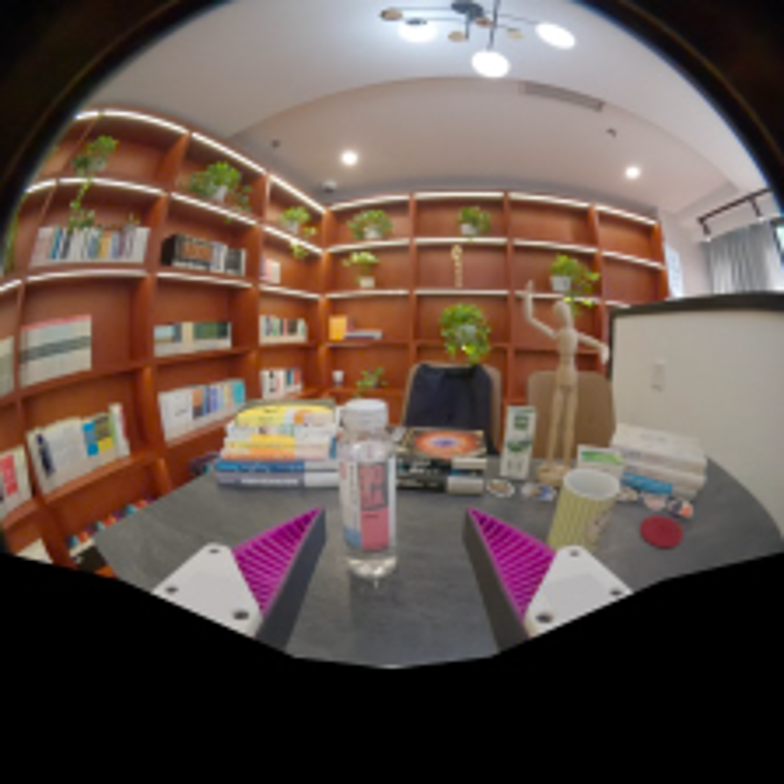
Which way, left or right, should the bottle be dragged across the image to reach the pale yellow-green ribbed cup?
right
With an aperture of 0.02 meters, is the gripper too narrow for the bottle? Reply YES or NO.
YES
